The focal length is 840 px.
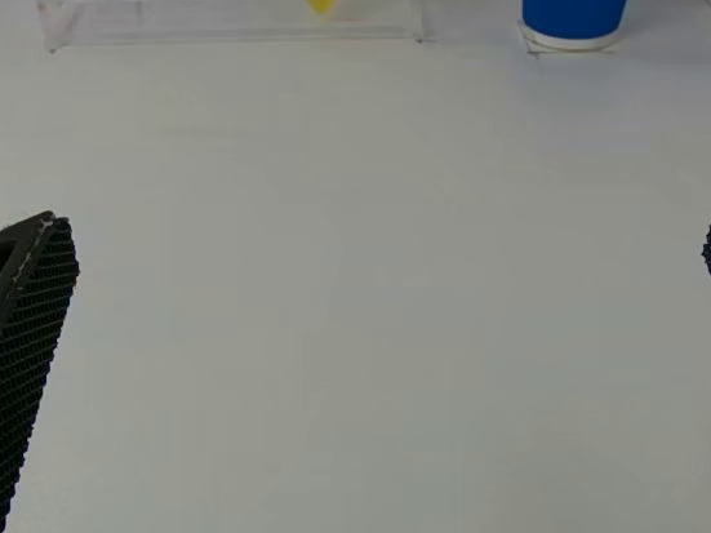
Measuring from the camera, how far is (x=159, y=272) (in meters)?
0.34

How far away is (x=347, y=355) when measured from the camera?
30.1 centimetres

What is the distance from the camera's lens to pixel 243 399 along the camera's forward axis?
0.930ft

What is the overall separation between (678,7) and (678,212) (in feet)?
0.81

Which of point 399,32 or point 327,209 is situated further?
point 399,32

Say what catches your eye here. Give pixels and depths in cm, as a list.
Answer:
- white table (320,307): 32.2 cm

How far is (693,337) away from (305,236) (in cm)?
15.7

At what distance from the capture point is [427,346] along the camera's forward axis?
30.5 centimetres

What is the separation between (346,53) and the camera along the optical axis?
50.4cm

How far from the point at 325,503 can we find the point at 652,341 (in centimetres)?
13.6

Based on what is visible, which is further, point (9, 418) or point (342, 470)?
point (342, 470)

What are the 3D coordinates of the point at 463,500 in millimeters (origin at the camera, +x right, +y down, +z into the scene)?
(32, 70, 252)

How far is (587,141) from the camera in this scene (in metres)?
0.42

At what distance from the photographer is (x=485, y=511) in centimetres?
24.8

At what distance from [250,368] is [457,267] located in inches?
3.79

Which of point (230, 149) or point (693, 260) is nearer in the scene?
point (693, 260)

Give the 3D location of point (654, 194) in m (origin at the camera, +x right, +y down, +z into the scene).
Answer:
(0.135, -0.032, 0.383)

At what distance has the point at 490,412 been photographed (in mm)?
279
